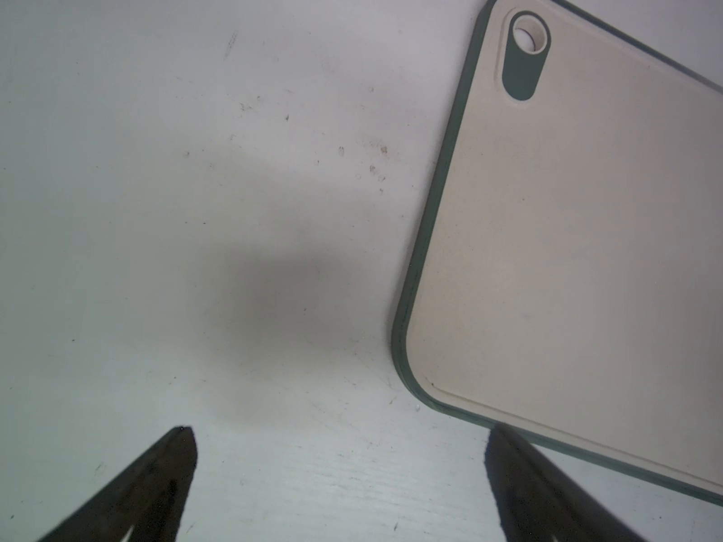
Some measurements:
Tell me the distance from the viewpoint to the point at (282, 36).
0.184 m
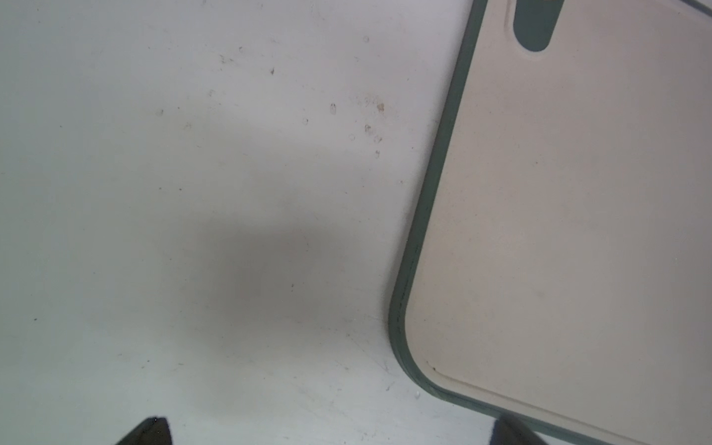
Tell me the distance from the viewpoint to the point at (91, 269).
0.145 m
